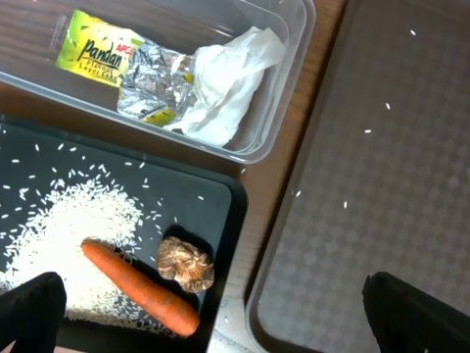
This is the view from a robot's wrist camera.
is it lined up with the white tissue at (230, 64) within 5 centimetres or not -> Yep.
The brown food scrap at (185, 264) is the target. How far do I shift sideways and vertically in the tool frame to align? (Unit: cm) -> In the gripper's own frame, pointing the fingers straight at the brown food scrap at (185, 264) calls for a shift of 3.0 centimetres to the left and 13.6 centimetres down.
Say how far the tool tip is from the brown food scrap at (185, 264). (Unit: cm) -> The brown food scrap at (185, 264) is 21.7 centimetres away.
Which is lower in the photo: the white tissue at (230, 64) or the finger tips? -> In the photo, the finger tips appear lower than the white tissue at (230, 64).
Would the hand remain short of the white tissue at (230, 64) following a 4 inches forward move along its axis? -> Yep.
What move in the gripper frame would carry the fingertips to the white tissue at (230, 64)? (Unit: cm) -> Using the gripper's own axes, the move from the fingertips to the white tissue at (230, 64) is 1.2 centimetres to the right, 3.8 centimetres up and 22.7 centimetres forward.
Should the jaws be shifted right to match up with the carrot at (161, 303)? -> Nope.
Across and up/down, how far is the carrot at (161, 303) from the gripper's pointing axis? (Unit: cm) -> Aligning the claw with the carrot at (161, 303) in the gripper's own frame takes 5.3 centimetres to the left and 16.8 centimetres down.
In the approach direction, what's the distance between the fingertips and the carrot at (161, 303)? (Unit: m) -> That'd be 0.146 metres.
